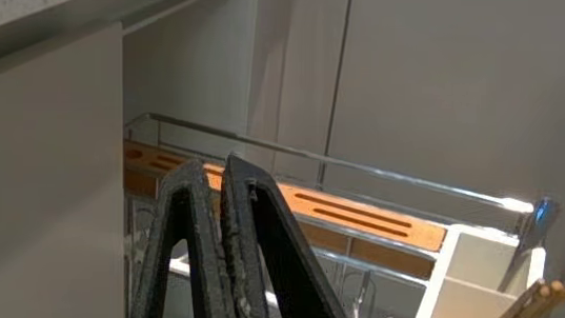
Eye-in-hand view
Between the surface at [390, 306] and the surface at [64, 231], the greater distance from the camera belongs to the surface at [390, 306].
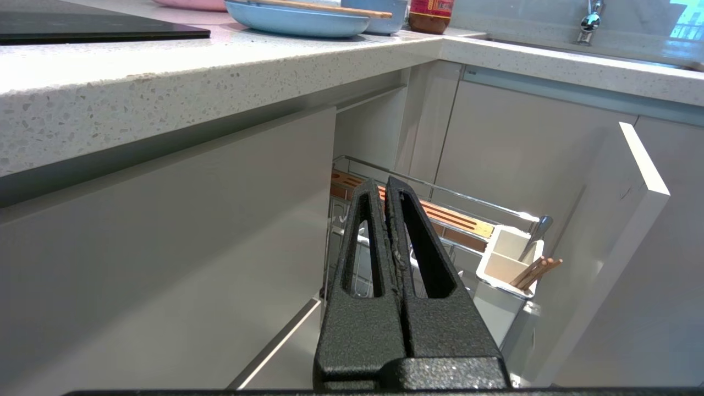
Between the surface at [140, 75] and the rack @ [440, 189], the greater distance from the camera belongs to the rack @ [440, 189].
